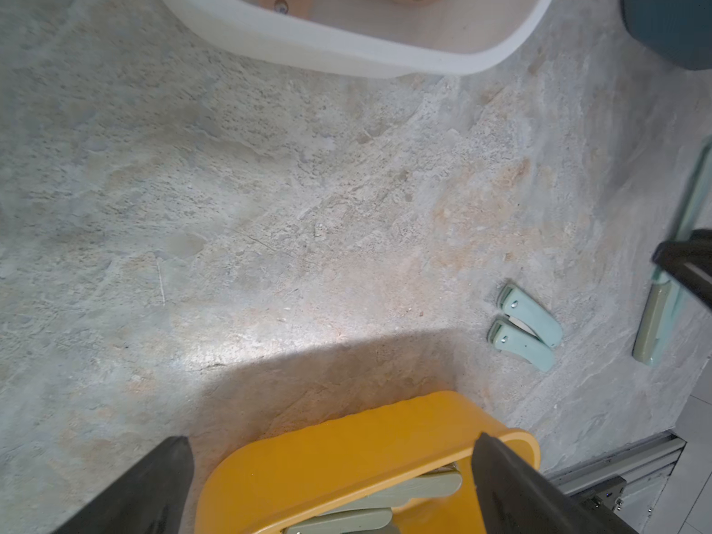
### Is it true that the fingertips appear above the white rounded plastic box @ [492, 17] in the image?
No.

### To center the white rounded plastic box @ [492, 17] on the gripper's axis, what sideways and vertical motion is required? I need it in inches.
Move the gripper 2.6 inches right and 4.7 inches up.

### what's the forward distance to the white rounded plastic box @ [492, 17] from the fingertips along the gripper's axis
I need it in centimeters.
9.6 centimeters more.

